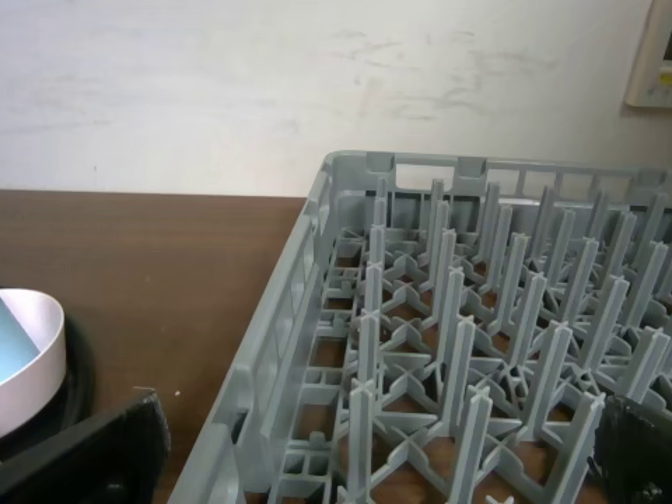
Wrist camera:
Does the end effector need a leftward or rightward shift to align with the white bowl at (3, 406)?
Left

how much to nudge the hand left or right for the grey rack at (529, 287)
Right: 9.6 centimeters

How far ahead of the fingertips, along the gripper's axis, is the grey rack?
Around 18.9 centimeters

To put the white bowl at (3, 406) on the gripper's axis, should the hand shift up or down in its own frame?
Down

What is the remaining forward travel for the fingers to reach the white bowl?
Around 12.8 centimeters

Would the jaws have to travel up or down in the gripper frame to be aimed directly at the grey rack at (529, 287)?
Down

